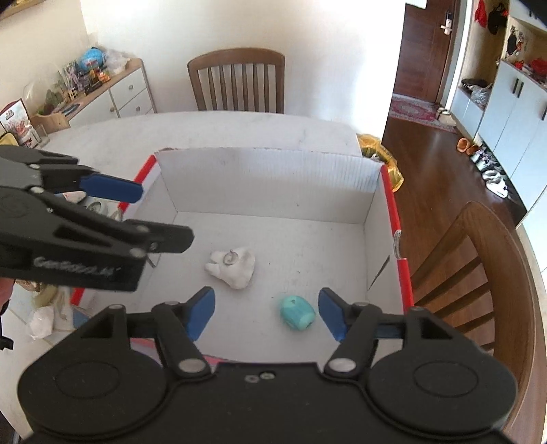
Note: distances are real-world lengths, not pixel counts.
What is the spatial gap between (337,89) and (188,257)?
1.14m

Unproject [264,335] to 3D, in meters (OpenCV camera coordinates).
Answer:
(-0.004, 0.110, 0.257)

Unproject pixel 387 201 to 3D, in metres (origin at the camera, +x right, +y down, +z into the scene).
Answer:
(0.116, -0.031, 0.229)

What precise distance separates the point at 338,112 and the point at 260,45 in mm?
523

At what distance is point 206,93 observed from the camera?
3.642ft

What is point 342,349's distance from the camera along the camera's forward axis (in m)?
0.07

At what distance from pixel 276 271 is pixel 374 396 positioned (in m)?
0.26

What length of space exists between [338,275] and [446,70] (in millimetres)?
3095

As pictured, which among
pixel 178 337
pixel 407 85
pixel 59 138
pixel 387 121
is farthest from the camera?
pixel 407 85

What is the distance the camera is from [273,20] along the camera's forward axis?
0.83 metres

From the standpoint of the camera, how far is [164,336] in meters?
0.07

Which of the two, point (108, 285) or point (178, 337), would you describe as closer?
point (178, 337)

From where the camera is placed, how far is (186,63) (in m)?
1.05

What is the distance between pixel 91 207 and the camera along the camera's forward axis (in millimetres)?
374

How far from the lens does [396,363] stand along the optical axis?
0.05m

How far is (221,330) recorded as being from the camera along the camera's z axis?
0.26 meters

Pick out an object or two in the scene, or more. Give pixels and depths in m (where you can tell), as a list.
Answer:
- wooden chair [509,276]
- white cardboard box [270,178]: 0.301 m

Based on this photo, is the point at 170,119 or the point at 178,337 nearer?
the point at 178,337
